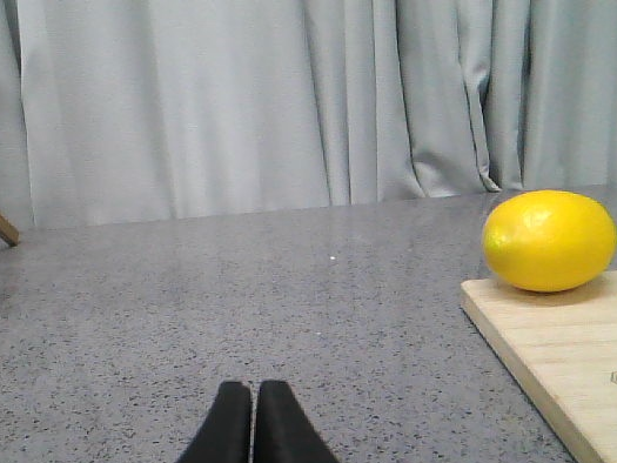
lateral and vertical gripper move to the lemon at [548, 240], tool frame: right 6.8 inches; down 1.4 inches
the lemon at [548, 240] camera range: 13.3 inches
